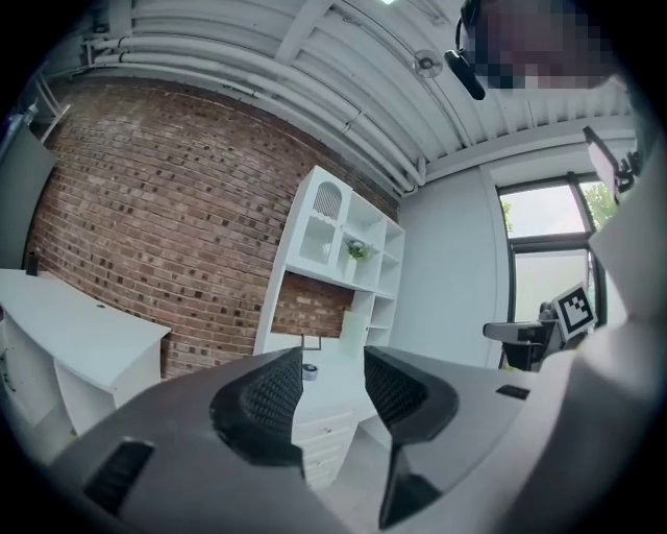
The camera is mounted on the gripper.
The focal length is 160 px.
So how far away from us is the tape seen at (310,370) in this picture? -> 0.69 metres
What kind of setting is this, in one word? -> Indoors
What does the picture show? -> A wide-angle view past two dark gripper jaws shows a room with a brick wall, white furniture, a window and a person with a blurred face.
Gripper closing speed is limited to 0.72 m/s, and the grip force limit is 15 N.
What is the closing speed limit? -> The closing speed limit is 0.72 m/s.
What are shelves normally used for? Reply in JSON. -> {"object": "shelves", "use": "storing and displaying items"}
